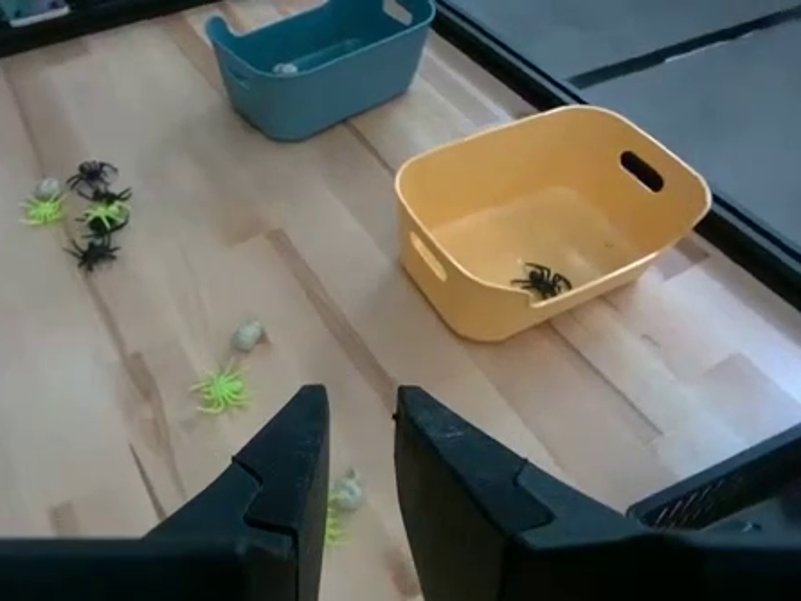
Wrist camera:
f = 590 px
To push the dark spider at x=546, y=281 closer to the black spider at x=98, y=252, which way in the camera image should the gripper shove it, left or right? left
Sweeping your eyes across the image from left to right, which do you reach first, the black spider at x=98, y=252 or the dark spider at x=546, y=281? the black spider
